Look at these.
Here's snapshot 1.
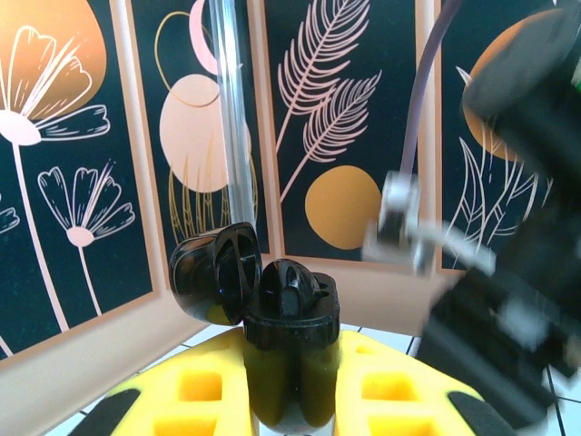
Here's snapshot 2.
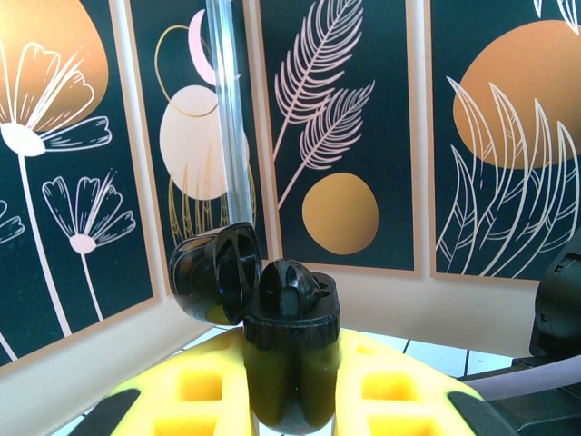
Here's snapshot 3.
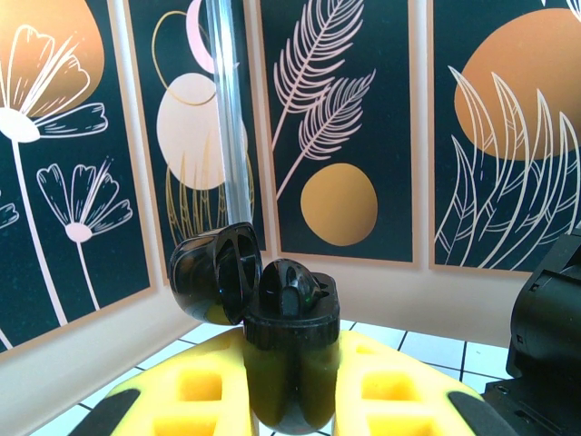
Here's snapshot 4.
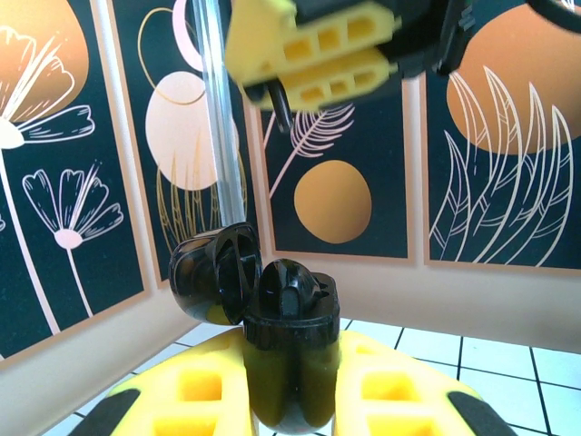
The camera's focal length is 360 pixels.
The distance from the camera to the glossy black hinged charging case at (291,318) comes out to 0.081 m.
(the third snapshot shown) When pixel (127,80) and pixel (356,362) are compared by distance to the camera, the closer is pixel (356,362).
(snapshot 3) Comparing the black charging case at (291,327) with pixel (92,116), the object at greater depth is pixel (92,116).
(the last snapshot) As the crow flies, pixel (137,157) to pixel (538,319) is 0.779 m.
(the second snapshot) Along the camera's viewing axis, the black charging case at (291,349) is 0.071 m out.
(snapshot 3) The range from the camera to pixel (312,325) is 0.081 m.
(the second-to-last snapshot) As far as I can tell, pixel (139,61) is 0.648 m from the camera.
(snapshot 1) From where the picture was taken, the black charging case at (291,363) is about 0.071 m away.
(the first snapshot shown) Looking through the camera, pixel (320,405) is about 0.074 m away.
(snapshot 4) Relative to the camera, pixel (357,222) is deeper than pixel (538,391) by 0.276 m.
